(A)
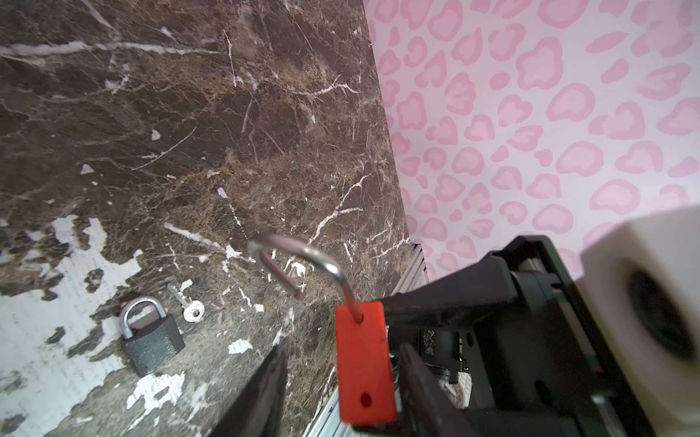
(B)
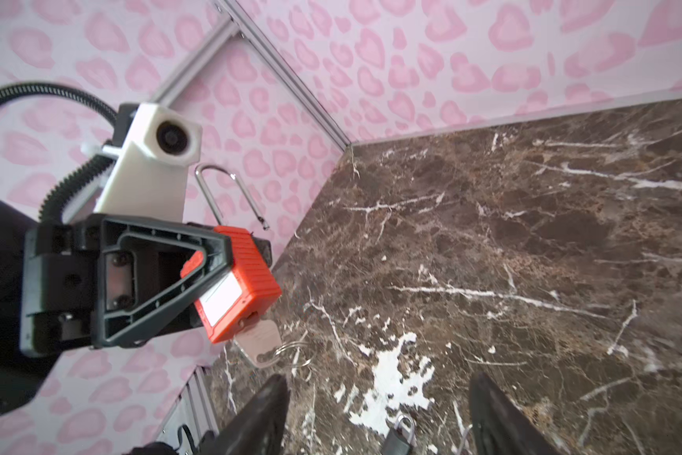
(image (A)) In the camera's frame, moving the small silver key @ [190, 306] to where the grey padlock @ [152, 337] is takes 9 mm left, 11 mm down and 32 mm back.
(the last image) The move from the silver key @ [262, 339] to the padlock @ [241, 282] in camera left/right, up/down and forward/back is 7 mm left, 29 mm up and 8 mm back.
